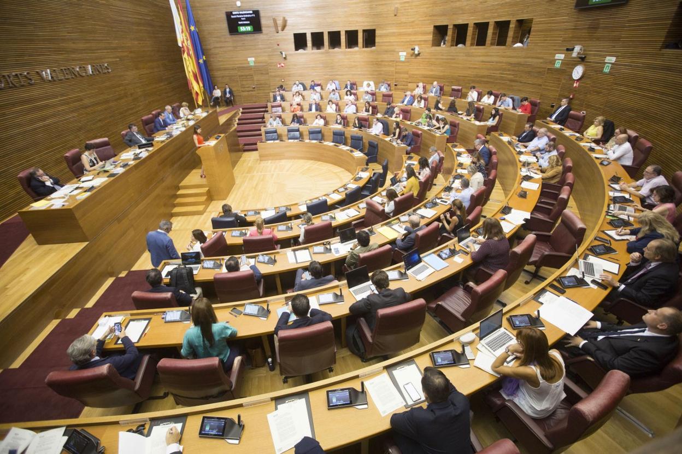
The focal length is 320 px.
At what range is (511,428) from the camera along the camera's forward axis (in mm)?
2625

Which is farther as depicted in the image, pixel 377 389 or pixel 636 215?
pixel 636 215

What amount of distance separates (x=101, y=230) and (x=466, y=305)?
6.45 m

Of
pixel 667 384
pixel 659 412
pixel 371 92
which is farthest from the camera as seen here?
pixel 371 92

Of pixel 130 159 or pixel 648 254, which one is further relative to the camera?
pixel 130 159

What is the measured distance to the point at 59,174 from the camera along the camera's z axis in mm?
7852

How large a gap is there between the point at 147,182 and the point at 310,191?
14.2 feet

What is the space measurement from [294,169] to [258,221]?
262 inches

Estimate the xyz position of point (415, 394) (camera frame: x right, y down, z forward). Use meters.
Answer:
(0.61, 1.39, 2.62)

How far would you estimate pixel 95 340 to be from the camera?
2959 mm

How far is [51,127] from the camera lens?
24.8 ft

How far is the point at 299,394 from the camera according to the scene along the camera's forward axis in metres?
2.70

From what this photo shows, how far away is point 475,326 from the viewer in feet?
10.5

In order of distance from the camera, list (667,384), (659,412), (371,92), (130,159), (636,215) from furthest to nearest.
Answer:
(371,92) → (130,159) → (636,215) → (659,412) → (667,384)

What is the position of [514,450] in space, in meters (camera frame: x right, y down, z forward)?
(1.02, 1.32, 1.86)

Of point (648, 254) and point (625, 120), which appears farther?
point (625, 120)

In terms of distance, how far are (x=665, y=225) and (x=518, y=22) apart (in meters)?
10.5

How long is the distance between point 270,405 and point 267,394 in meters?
0.08

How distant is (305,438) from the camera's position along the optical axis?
1.96m

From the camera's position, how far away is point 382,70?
15641 millimetres

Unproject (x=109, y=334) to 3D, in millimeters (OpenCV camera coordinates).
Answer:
(-2640, 1222, 3592)

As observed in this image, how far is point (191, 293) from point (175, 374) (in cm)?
176

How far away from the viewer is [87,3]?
867cm
